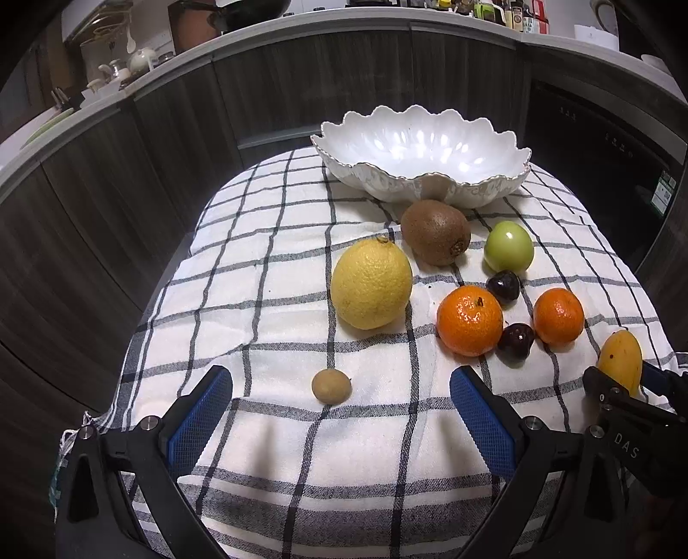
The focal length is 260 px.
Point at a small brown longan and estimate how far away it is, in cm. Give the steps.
Location: (331, 386)
Edge pixels: (317, 399), (345, 374)
Size in pixels = sqrt((345 - 317)**2 + (399 - 374)**2) = 38 px
Physical size ~ 2.2 cm
Distance = focal length * physical size / size in pixels = 260 * 2.2 / 38 = 15.1 cm
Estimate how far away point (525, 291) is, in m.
0.19
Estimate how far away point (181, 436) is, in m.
0.06
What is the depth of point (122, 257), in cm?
65.4
